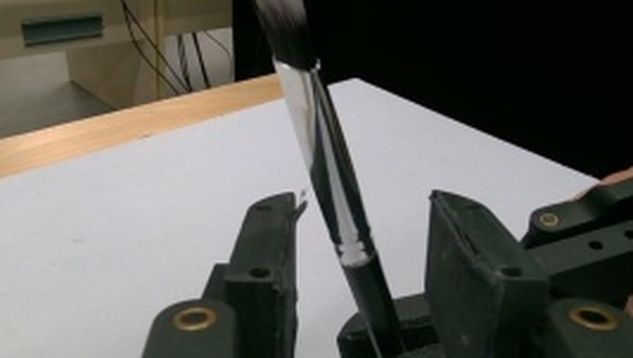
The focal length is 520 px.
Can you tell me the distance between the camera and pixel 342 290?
29.3 cm

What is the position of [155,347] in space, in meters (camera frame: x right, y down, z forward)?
(-0.020, 0.021, 0.063)

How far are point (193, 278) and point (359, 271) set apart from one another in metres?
0.20

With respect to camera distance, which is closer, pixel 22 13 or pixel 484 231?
pixel 484 231

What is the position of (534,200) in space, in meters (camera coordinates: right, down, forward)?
(0.175, 0.017, 0.413)

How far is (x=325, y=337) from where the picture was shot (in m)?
0.26

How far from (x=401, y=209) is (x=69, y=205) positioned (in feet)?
0.74

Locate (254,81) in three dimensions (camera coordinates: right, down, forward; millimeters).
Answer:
(-73, -115, 617)

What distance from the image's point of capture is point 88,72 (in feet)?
6.24

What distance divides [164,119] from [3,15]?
3.429ft

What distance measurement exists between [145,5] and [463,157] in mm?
1327

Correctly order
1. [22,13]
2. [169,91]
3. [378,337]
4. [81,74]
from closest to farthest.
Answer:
1. [378,337]
2. [22,13]
3. [169,91]
4. [81,74]

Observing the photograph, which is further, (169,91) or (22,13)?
(169,91)

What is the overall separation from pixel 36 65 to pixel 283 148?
2.06 meters

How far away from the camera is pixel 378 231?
349mm

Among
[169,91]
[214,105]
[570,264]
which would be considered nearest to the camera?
[570,264]

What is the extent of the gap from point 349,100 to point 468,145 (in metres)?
0.13

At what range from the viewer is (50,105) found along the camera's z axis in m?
1.82

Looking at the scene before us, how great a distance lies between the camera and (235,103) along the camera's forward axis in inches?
21.83

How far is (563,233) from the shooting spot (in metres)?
0.14

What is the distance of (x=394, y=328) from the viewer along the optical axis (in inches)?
4.55

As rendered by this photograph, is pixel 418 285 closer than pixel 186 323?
No

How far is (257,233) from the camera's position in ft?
0.30
